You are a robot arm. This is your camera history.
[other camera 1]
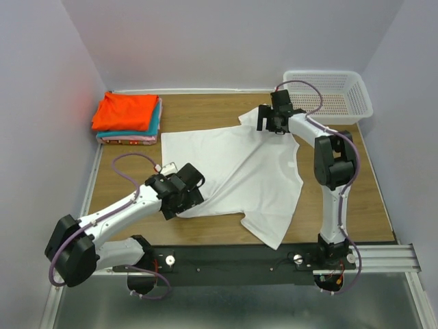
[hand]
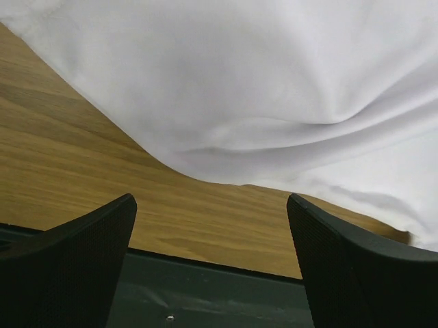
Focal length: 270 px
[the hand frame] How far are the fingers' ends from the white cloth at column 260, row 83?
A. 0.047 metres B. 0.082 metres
B
